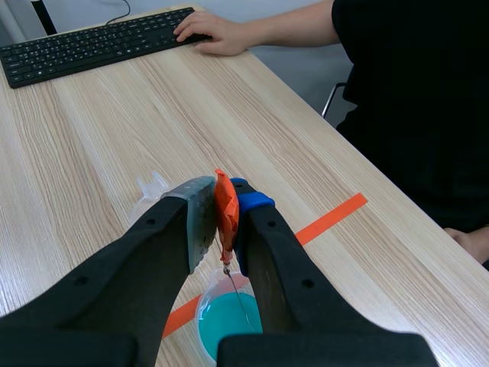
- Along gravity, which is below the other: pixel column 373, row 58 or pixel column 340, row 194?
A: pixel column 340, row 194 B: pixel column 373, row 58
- A
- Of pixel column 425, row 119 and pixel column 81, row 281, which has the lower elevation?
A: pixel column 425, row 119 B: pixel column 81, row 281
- A
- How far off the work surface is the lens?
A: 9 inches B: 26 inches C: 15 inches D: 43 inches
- C
